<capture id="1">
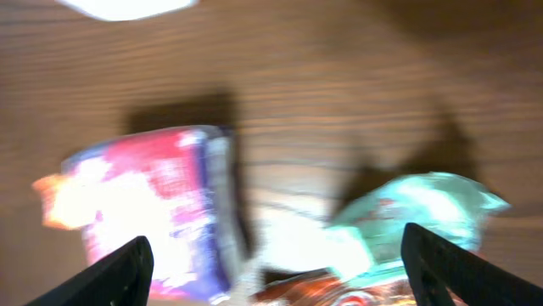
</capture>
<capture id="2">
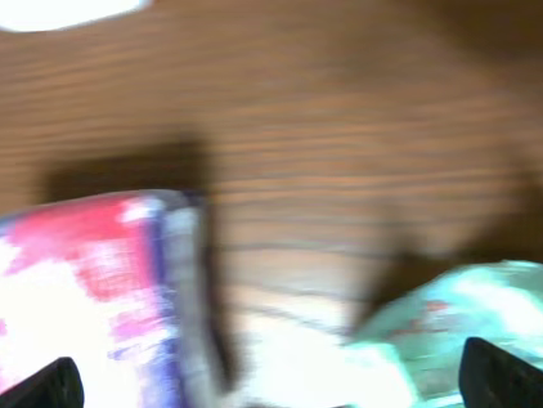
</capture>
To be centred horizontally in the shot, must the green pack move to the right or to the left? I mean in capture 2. Left.
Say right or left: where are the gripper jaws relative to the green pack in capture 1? Left.
